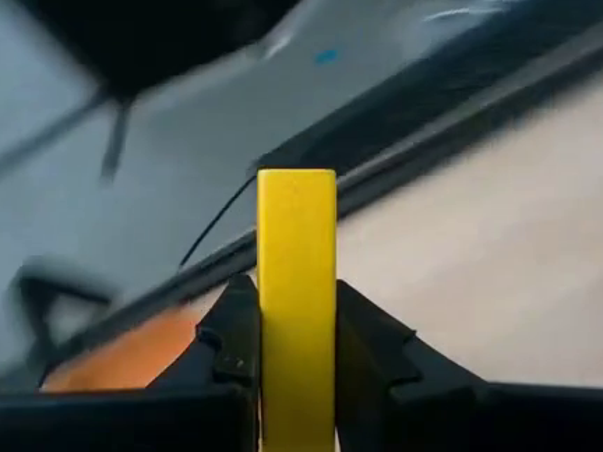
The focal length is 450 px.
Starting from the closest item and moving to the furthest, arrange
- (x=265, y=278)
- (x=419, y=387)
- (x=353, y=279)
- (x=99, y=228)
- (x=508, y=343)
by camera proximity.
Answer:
(x=419, y=387) < (x=265, y=278) < (x=508, y=343) < (x=353, y=279) < (x=99, y=228)

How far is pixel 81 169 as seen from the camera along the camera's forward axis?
1.438 metres

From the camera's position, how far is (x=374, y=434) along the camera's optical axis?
0.069 meters

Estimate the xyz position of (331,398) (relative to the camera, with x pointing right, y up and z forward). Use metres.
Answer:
(0.005, -0.033, 0.087)

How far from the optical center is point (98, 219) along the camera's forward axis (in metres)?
1.356

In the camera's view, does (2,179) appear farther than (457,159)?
Yes

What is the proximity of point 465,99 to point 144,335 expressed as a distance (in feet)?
0.959

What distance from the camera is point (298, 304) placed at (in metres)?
0.087

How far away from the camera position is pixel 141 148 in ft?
4.572

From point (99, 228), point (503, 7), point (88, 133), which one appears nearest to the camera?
point (503, 7)

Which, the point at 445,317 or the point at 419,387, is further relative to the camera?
the point at 445,317

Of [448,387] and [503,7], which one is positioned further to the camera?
[503,7]

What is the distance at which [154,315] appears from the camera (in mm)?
335

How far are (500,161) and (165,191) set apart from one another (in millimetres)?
1139

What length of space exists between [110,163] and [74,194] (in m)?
0.159

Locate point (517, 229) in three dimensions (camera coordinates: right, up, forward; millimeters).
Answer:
(138, -2, 308)

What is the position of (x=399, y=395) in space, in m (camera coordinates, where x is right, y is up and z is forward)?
(0.013, -0.023, 0.062)

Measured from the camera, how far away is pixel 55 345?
0.326m

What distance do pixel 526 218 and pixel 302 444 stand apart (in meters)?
0.269

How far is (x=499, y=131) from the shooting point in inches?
13.02

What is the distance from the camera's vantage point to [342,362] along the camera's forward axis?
8.3cm

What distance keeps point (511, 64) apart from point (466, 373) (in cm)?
33.7

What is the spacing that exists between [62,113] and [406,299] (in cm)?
160.6
